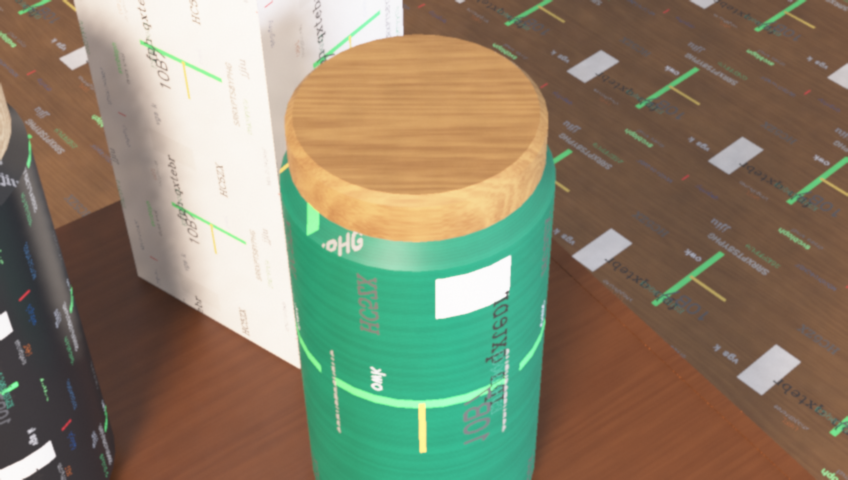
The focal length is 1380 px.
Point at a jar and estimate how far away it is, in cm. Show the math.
Location: (419, 259)
Opposite edges: (288, 256), (549, 256)
Span in the image = 549 − 288 = 261 px
Physical span ≈ 6.6 cm
Depth = focal length × physical span ÷ span in the image = 1380 × 6.6 ÷ 261 = 34.9 cm
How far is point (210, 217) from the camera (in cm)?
43.6
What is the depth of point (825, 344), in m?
1.089
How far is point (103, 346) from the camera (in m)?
0.470
